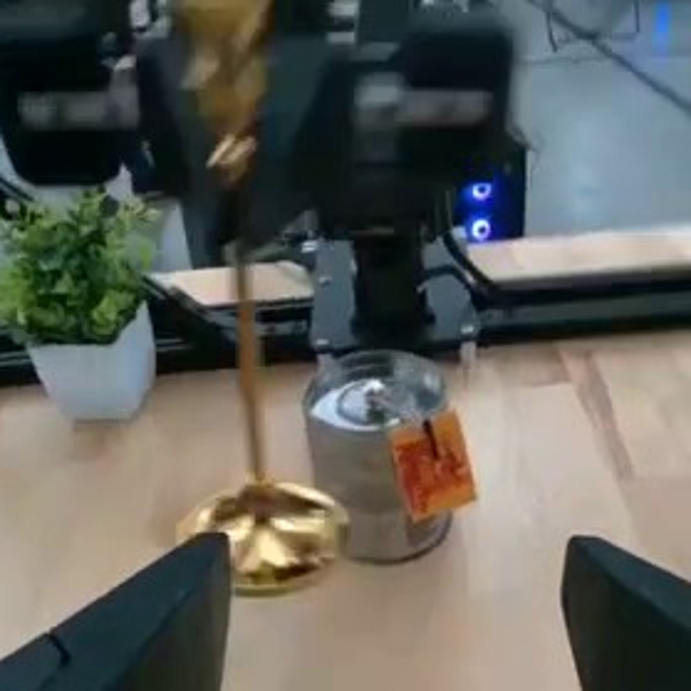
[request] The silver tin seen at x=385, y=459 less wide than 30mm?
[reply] No.
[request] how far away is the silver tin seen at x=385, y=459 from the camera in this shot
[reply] 394mm.
